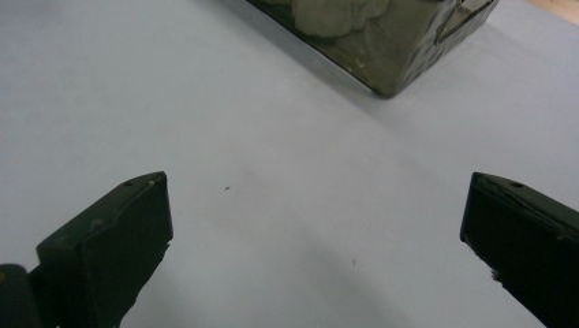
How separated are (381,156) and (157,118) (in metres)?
0.15

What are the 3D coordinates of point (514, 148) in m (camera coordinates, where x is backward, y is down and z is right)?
(-0.197, -0.010, 0.150)

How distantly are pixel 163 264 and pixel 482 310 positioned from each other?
0.540 feet

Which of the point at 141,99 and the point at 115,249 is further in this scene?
the point at 141,99

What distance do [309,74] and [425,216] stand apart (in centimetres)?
12.9

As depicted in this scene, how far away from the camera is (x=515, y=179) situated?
185 millimetres

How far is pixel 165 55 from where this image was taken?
9.12 inches

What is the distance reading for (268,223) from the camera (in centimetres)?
16.7

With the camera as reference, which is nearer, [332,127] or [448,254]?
[448,254]

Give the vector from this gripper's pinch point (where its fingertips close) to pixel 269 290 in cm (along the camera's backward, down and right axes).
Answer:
(-3.7, 5.8, -1.9)

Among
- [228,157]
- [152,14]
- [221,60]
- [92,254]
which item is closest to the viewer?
[92,254]

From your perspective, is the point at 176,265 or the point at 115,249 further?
the point at 176,265

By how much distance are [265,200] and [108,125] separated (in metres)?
0.12

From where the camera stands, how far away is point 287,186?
0.585ft

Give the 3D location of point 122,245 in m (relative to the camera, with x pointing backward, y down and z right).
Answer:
(-0.066, 0.018, -0.037)

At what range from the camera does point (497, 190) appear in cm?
7.4

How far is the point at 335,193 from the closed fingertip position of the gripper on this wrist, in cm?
6.8

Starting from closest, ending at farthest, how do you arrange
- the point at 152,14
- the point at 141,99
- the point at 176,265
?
1. the point at 176,265
2. the point at 141,99
3. the point at 152,14

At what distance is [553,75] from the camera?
233 mm

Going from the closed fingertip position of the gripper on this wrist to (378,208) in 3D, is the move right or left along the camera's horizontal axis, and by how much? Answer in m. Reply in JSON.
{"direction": "right", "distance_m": 0.044}

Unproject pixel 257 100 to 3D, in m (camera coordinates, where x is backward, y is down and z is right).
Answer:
(-0.211, -0.045, -0.022)

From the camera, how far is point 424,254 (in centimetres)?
16.1

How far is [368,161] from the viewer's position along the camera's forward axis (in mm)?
188

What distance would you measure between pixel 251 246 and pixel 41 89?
0.633ft

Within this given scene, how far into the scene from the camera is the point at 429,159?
19.1 centimetres

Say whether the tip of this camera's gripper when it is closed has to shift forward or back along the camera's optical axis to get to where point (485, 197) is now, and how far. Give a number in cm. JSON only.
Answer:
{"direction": "back", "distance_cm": 3.6}

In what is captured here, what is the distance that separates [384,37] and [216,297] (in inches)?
6.86
